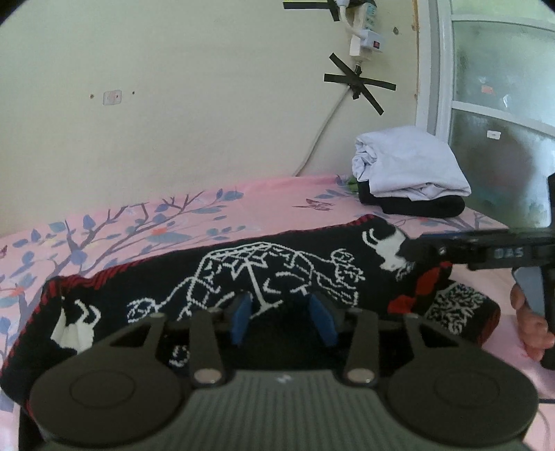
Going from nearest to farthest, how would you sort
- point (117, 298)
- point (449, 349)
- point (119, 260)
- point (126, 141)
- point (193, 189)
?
point (449, 349) < point (117, 298) < point (119, 260) < point (126, 141) < point (193, 189)

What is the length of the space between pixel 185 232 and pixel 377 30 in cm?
65.1

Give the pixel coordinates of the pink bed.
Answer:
(146, 222)

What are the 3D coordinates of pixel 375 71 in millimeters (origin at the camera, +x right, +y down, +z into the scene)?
(226, -413, 518)

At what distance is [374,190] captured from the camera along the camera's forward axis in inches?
16.33

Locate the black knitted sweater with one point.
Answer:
(264, 274)

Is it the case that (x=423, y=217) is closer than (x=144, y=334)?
No

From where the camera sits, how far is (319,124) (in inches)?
20.62

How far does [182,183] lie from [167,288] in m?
0.345

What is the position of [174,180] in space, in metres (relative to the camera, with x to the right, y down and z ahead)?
(-0.206, -0.109, 0.445)

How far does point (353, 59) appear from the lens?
479 mm

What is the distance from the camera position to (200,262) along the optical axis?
17.7cm

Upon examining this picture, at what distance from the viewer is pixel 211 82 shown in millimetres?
392

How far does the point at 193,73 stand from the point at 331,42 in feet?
0.995

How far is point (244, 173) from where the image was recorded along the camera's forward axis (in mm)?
504

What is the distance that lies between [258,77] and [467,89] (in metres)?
0.549

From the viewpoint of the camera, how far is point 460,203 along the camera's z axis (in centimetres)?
39.7

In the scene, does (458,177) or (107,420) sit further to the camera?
(458,177)

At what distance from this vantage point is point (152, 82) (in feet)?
1.133
